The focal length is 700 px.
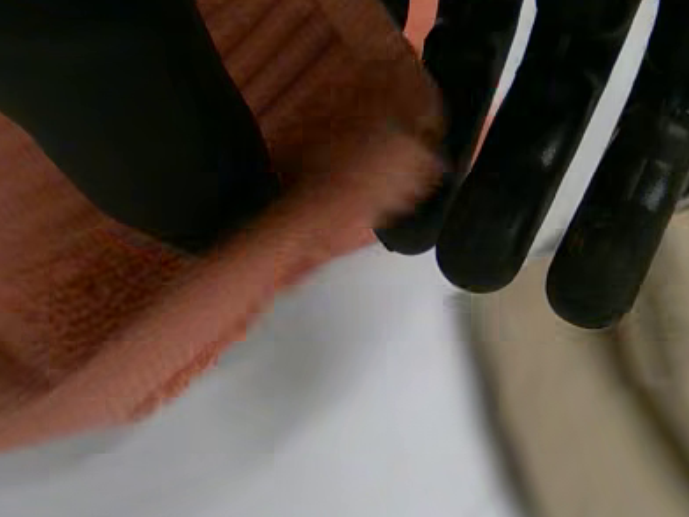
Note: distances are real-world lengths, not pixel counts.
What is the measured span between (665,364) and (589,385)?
29 millimetres

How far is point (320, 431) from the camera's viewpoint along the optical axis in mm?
225

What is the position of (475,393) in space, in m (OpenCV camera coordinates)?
(0.053, 0.054, 0.275)

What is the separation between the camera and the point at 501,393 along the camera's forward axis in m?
0.260

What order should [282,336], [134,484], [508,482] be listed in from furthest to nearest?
1. [508,482]
2. [282,336]
3. [134,484]

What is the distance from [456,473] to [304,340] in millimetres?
84

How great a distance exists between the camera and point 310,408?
224 millimetres

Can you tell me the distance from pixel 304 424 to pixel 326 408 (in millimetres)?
10

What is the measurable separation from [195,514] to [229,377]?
0.132 ft

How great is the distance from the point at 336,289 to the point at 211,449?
7.2 cm

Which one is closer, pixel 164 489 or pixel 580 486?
pixel 164 489

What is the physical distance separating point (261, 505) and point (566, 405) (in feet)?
0.394

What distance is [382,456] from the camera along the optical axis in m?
0.239

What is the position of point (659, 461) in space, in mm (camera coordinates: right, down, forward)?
(113, 73, 238)

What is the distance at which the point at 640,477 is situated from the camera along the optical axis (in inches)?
9.42

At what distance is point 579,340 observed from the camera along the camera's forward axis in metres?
0.254

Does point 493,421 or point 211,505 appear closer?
point 211,505

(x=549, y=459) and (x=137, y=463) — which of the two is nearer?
(x=137, y=463)

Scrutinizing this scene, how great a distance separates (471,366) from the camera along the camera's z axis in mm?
276

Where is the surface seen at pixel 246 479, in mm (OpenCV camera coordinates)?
(-29, 66, 205)

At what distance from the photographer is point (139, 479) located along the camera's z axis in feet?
0.610

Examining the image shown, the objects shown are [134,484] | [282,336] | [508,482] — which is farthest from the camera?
[508,482]

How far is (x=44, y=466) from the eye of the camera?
17.3cm
